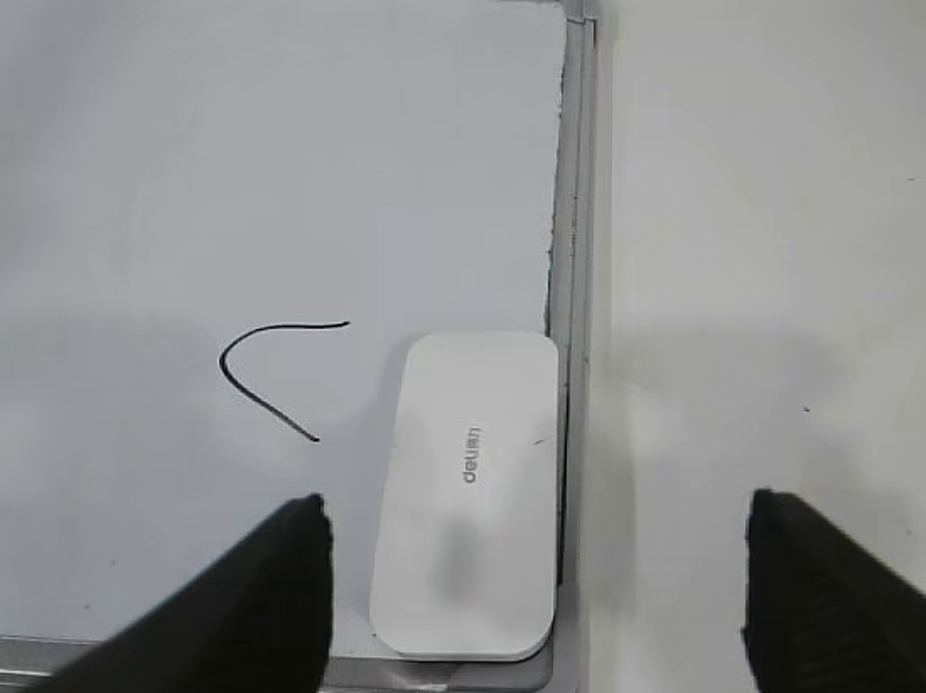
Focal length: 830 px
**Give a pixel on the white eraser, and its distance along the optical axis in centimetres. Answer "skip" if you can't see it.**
468,489, 28 cm

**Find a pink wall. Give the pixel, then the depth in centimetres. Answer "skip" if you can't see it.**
skip

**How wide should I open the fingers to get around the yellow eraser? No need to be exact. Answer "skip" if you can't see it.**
skip

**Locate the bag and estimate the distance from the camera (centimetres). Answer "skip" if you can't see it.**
skip

